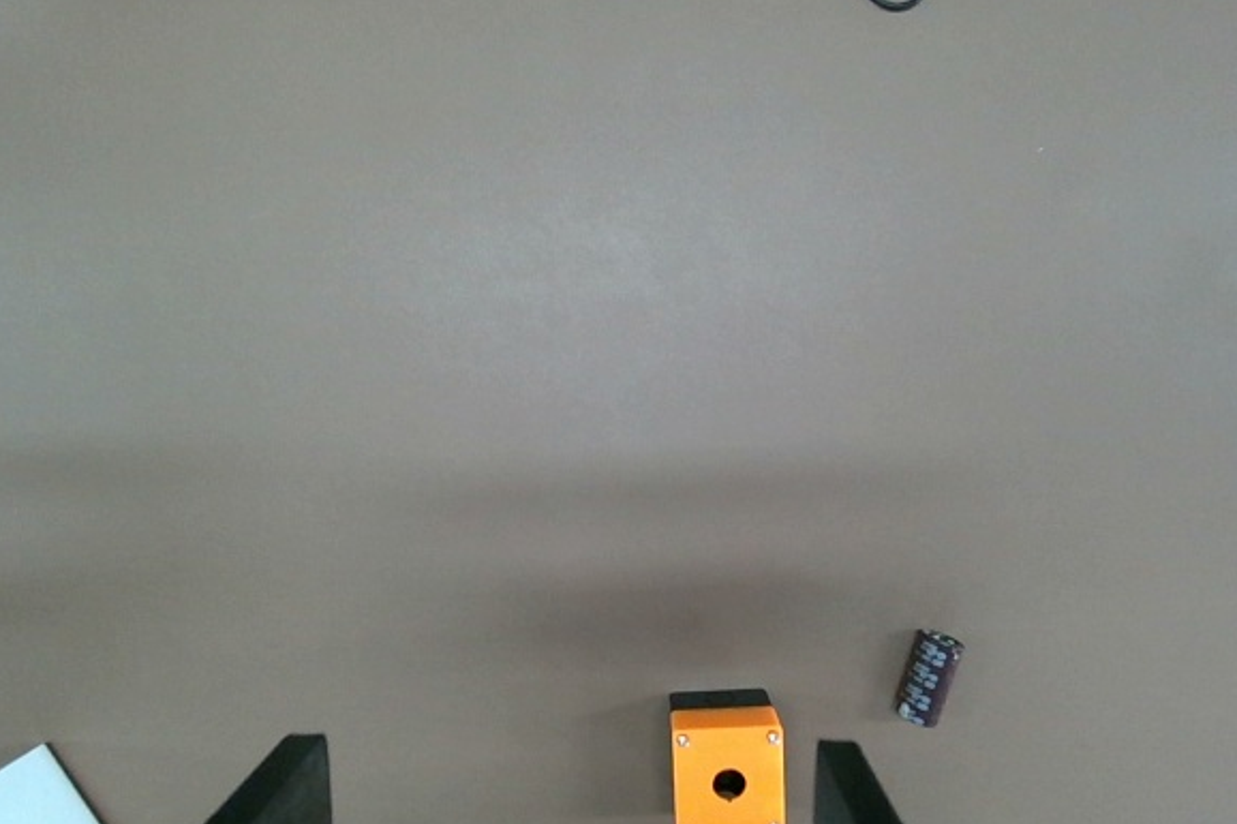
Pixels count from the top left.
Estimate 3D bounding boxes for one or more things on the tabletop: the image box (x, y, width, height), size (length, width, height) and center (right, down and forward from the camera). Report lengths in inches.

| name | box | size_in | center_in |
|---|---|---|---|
| black cylindrical capacitor | [895, 629, 70, 99] | [2.5, 1.1, 1.1] | [8.5, 7.3, 22.4] |

